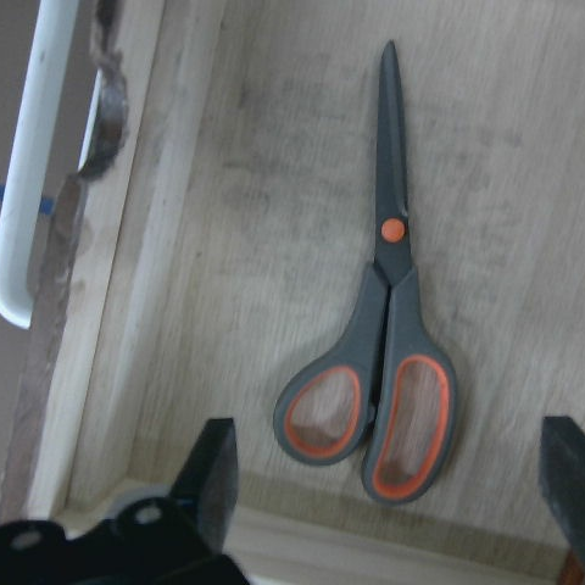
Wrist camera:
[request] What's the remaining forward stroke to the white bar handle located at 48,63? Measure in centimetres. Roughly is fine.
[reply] 7 centimetres
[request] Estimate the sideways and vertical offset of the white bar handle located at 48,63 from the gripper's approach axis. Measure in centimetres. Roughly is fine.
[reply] Left: 12 centimetres, up: 11 centimetres
